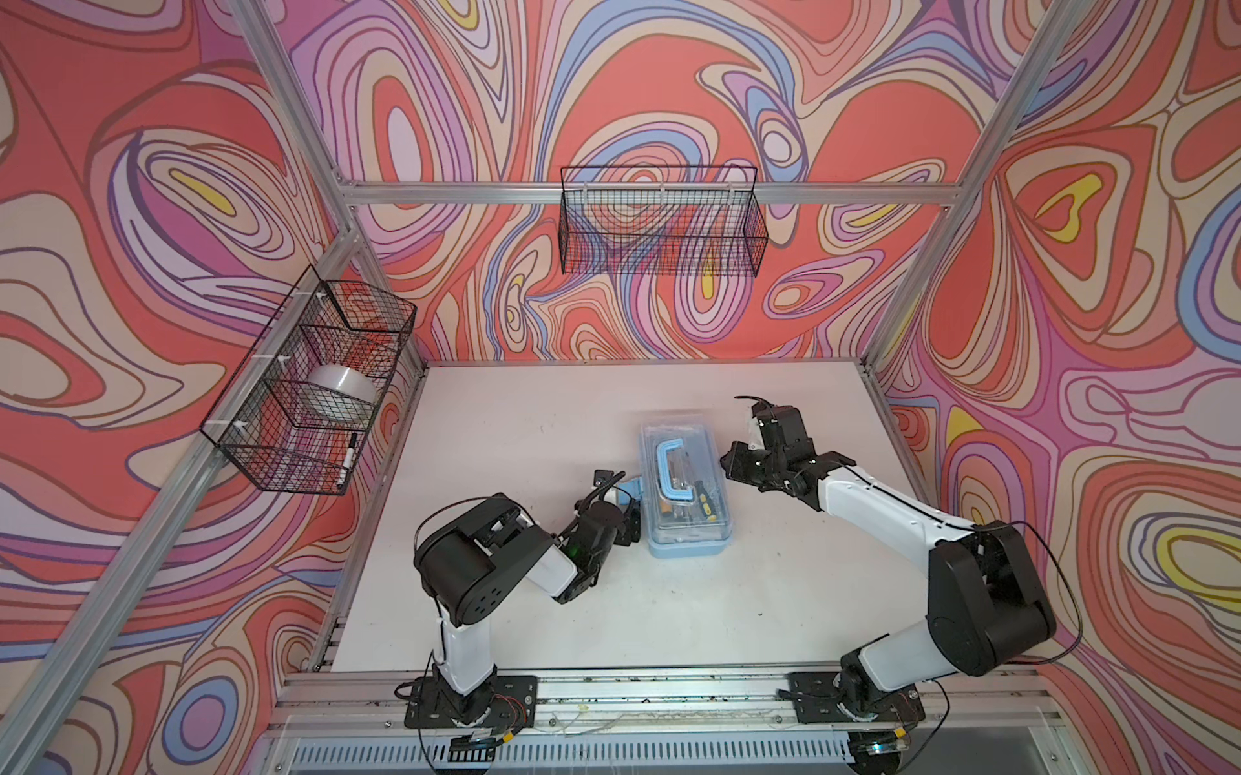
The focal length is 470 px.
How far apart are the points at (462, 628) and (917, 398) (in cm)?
105.9
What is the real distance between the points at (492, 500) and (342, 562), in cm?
59.0
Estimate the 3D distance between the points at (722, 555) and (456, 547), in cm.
55.9
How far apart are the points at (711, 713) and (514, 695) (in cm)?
30.9
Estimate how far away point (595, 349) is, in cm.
125.6
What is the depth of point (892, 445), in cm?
108.4
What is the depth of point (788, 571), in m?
0.892
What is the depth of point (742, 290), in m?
1.130
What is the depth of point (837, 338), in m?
1.245
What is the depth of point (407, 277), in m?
1.076
